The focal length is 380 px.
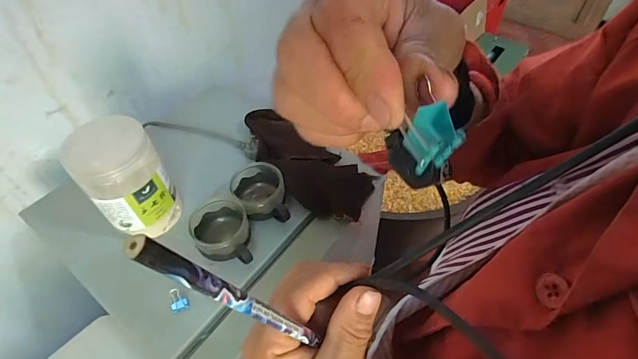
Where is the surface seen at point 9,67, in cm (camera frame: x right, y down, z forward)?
(-46.8, -16.9, 57.6)

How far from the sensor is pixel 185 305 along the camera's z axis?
1.563 feet

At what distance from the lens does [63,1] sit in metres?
0.59

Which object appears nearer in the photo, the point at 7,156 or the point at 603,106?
the point at 603,106

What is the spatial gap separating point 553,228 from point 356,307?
109 mm

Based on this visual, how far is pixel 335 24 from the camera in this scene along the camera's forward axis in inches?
5.24

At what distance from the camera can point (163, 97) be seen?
0.82 metres

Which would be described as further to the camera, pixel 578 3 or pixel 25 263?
pixel 578 3

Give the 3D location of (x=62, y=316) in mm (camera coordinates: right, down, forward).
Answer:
(-586, 313, 869)

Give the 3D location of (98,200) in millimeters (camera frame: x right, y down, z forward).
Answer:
(-271, 26, 466)

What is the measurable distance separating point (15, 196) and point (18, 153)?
0.08m

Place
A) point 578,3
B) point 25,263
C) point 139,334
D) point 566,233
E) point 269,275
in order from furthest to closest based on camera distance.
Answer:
point 578,3 > point 25,263 > point 269,275 > point 139,334 > point 566,233

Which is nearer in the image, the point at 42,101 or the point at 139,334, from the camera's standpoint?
the point at 139,334

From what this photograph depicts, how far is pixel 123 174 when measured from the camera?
0.45m

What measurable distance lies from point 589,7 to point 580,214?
267.4 cm

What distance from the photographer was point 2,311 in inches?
29.78

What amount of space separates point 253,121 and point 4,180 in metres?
0.43

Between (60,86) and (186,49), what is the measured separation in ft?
0.86

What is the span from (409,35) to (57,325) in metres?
1.03

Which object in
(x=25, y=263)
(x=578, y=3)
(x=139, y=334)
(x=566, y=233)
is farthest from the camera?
(x=578, y=3)

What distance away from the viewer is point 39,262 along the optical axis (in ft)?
2.50

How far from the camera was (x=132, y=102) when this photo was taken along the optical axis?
2.534 feet

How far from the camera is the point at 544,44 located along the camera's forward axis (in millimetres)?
2409
